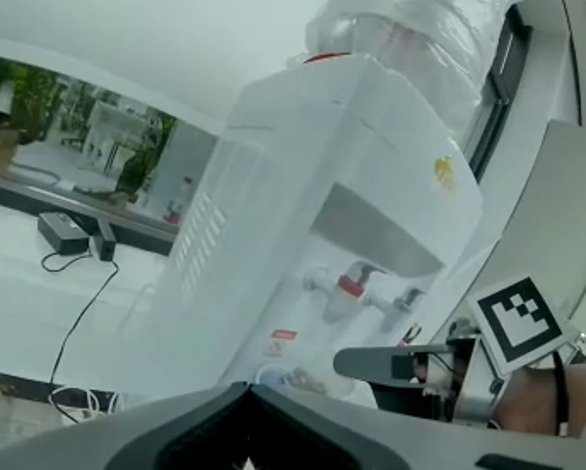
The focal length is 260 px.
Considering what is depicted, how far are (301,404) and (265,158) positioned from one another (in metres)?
0.209

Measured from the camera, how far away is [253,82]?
0.341 m

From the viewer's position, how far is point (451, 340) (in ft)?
0.610

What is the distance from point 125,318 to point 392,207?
1.695 feet

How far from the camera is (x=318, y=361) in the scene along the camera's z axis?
339mm

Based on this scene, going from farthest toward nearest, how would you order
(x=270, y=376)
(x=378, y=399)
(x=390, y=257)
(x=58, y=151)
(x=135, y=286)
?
(x=58, y=151)
(x=135, y=286)
(x=390, y=257)
(x=270, y=376)
(x=378, y=399)

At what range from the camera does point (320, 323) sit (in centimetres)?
30.7

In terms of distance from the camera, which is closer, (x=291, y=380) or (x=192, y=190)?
(x=291, y=380)

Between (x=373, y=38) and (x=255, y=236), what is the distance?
27.5cm

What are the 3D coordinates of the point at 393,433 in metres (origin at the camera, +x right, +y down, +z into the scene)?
(0.032, 0.056, 0.062)

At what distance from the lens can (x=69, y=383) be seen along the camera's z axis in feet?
1.344

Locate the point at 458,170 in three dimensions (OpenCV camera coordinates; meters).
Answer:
(0.180, -0.072, 0.264)

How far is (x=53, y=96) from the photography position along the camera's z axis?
0.515 m

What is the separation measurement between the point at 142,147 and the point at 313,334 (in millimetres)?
811

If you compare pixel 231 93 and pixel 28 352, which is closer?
pixel 28 352

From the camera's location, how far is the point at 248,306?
8.05 inches

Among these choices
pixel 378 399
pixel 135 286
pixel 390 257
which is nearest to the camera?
pixel 378 399

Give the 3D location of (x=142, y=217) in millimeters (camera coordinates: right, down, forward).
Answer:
(-511, -69, 791)

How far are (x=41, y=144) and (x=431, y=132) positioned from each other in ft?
3.109

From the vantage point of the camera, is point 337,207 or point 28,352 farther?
point 28,352

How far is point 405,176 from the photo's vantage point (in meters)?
0.227

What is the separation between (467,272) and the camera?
127.6cm

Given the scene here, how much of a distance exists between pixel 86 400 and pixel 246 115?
2.443 ft
